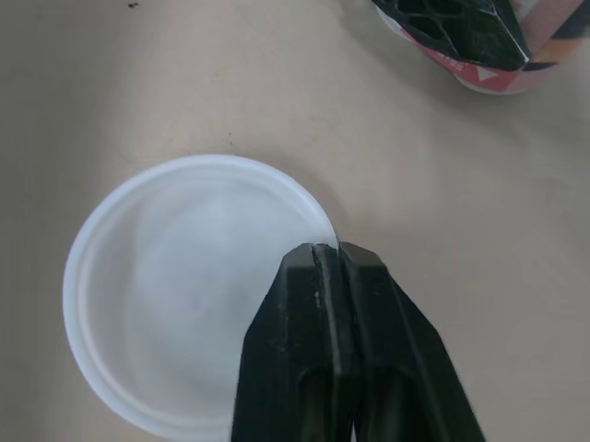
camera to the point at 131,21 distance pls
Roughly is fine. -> 0.13 meters
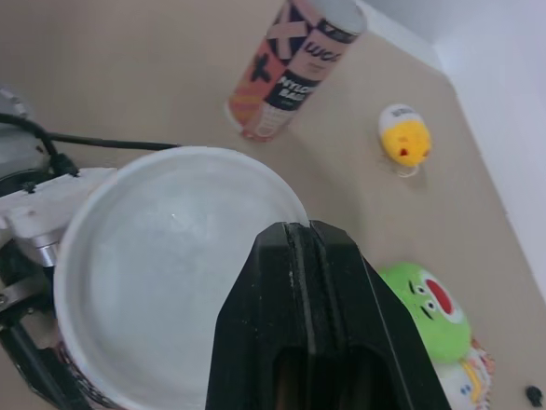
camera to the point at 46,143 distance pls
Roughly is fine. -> 0.23 meters
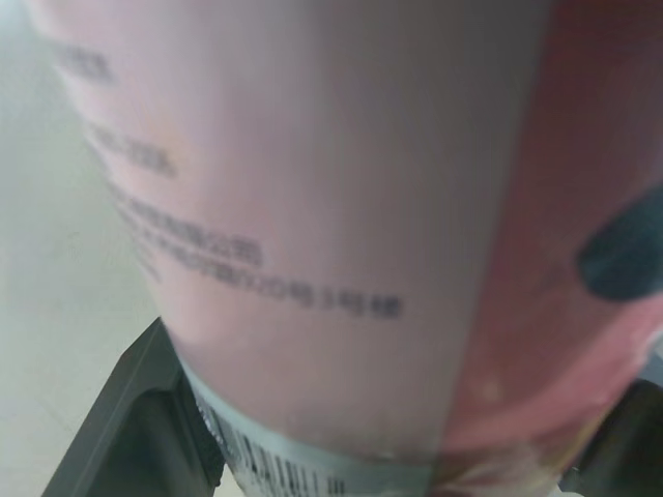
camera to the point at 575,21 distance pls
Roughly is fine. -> 0.03 meters
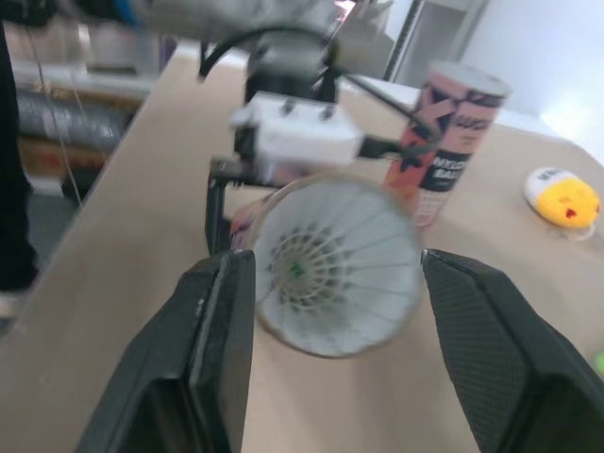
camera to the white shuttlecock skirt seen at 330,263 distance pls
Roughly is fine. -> 0.18 meters
